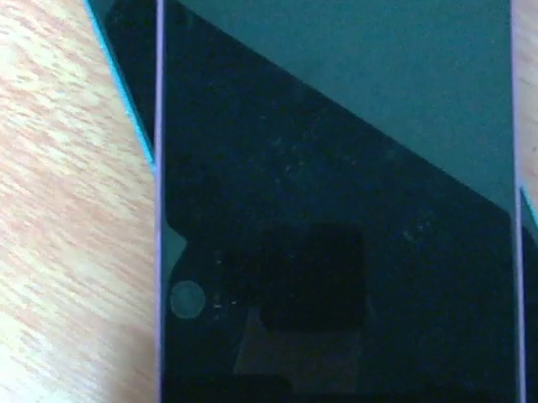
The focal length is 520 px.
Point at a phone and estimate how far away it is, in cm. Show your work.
Pixel: (359, 268)
Opposite edges: (159, 281), (537, 224)
Size in pixels = sqrt((537 - 159)**2 + (281 - 224)**2) = 382 px
Real size ~ 7.9 cm
Distance from the camera = focal length * real size / size in pixels = 520 * 7.9 / 382 = 10.8 cm
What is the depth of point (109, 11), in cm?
11.4
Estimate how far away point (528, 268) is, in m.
0.105
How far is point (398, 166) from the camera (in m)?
0.105
